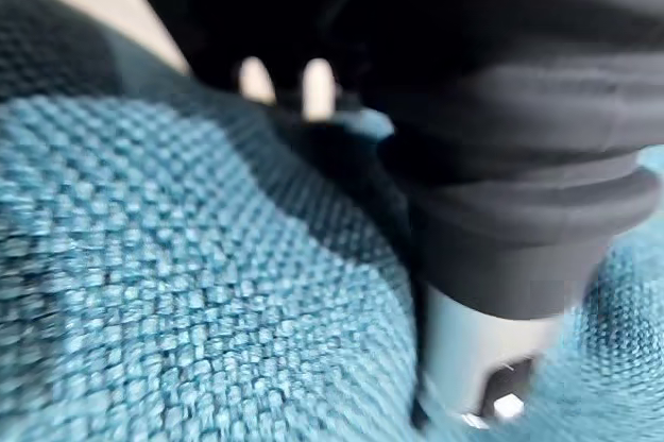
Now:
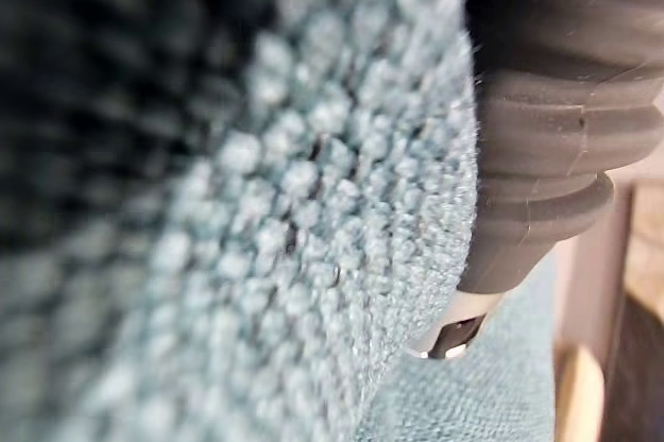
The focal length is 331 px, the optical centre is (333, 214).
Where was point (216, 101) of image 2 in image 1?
moved
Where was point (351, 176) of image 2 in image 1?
moved
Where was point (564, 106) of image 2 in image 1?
moved
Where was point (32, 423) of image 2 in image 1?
on the gripper
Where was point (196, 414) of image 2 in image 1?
out of view
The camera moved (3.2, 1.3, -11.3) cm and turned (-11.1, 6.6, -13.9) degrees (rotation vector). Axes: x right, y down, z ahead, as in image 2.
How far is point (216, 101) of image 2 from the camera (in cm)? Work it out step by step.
In image 1: it moved, so can't triangulate
Depth ≈ 3.4 cm
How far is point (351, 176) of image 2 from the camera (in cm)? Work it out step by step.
In image 1: it moved, so can't triangulate
Depth ≈ 4.8 cm
